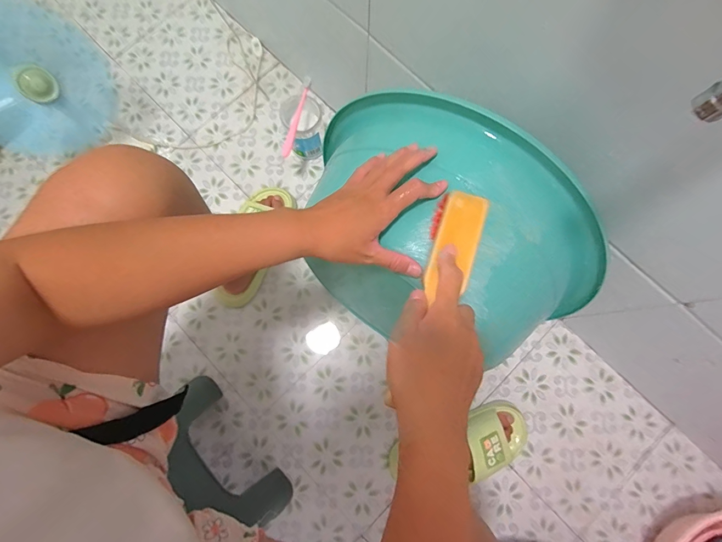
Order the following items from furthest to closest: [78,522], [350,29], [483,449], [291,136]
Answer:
[350,29], [291,136], [483,449], [78,522]

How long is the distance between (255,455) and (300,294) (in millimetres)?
340

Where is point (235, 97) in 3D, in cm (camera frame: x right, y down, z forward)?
(-31.0, -42.9, 87.8)

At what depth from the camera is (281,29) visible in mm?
922

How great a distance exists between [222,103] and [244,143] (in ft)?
0.40

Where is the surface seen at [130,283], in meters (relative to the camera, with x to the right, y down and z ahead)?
(-0.177, 0.009, 0.273)

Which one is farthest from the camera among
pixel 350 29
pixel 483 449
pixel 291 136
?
pixel 350 29

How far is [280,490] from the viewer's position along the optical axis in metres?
0.68

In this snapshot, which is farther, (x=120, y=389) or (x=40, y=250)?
(x=120, y=389)

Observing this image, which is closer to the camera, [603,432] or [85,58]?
[603,432]

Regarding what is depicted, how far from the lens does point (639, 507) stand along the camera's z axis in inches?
28.22

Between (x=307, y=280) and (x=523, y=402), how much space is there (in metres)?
0.52

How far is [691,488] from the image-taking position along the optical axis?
0.72 metres

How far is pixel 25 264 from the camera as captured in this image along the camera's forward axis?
0.24 meters

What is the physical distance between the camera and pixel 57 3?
3.091ft

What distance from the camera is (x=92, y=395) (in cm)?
33.8

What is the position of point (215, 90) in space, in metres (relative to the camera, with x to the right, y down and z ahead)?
(-0.360, -0.446, 0.879)

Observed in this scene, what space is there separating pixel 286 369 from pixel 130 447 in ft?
1.28

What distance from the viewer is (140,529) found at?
0.26m

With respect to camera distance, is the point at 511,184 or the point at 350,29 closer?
the point at 511,184

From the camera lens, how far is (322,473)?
723mm

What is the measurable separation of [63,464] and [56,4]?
126.3 cm

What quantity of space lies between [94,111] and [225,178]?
38.8cm
